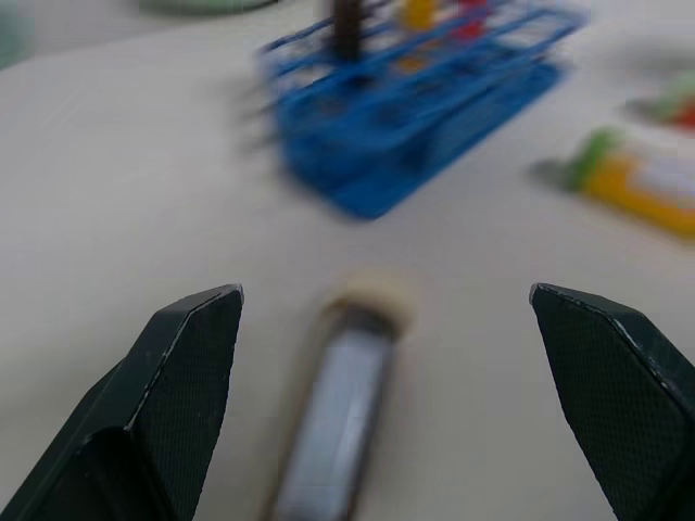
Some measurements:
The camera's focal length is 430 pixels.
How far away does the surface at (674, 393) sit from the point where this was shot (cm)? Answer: 6.0 cm
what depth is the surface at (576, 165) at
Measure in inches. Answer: 9.3 in
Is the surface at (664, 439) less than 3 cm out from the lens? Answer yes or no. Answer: no
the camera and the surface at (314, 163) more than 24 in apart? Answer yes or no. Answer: no
